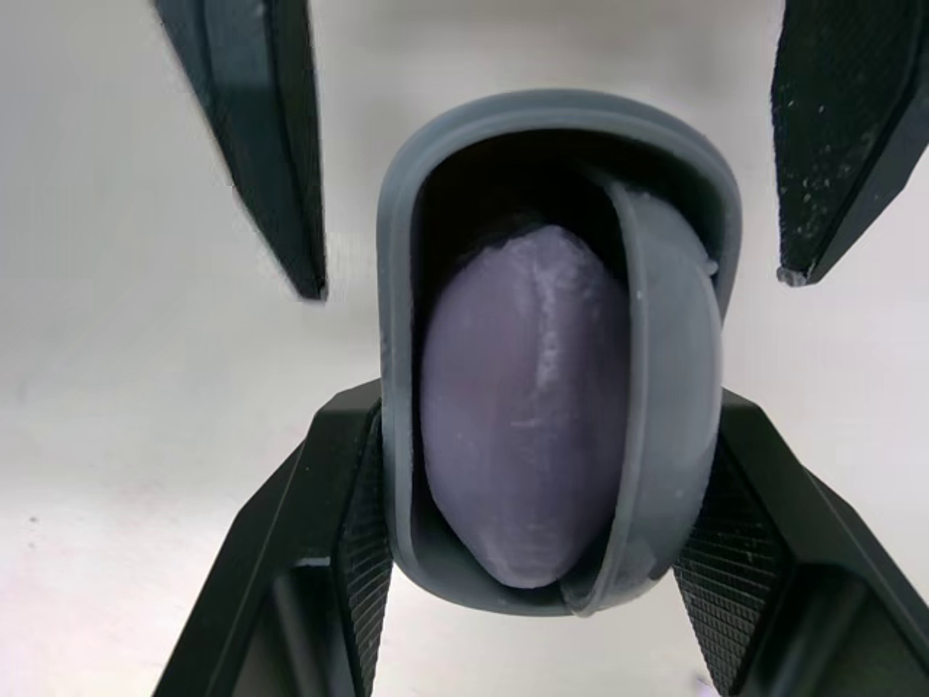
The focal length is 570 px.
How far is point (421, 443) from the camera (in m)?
0.07
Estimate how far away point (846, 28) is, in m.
0.07
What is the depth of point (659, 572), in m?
0.07
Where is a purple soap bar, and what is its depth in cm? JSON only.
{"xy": [524, 385], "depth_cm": 5.6}
